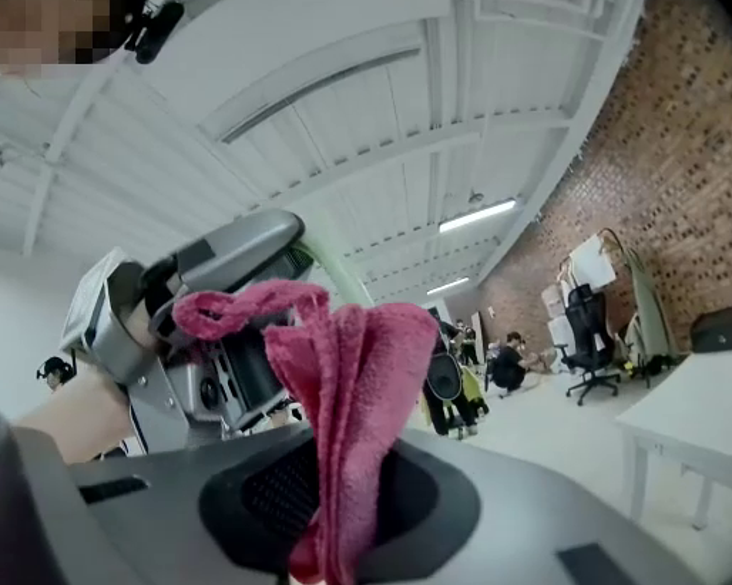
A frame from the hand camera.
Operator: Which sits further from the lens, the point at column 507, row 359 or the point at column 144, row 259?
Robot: The point at column 507, row 359 is further away.
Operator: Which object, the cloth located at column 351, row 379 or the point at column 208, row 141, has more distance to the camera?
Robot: The point at column 208, row 141 is further.
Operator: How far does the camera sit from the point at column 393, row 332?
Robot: It's roughly 0.3 ft from the lens.
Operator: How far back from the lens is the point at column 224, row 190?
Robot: About 5.7 ft from the camera.
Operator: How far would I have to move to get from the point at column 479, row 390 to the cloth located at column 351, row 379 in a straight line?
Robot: Roughly 9.9 ft.
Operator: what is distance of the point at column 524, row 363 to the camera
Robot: I'd say 9.3 ft.
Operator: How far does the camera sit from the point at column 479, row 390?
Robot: Roughly 7.9 ft.
